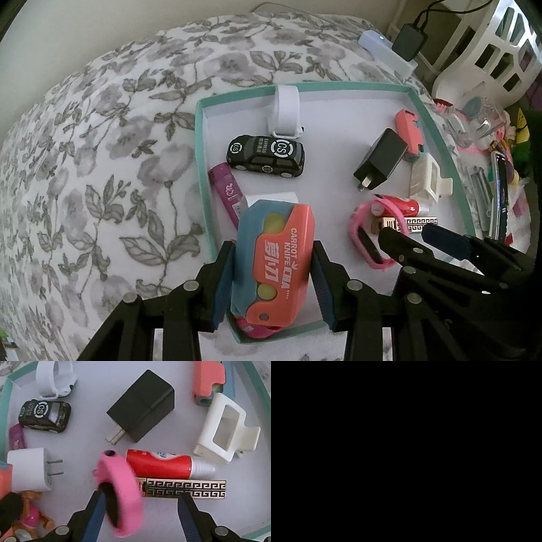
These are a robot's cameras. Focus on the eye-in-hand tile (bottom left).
Question: Checking: how far is the red tube at <160, 467> from my camera right now?
Answer: 0.139 m

Question: Between the figurine at <30, 518> and the purple tube at <17, 437>, which is nearer the lens?
Answer: The figurine

Question: Would you mind estimating how wide the black charger at <142, 407> is?
Answer: 0.038 m

Question: The white charger at <30, 472> to the black toy car at <45, 412>, how far?
Answer: 0.059 m

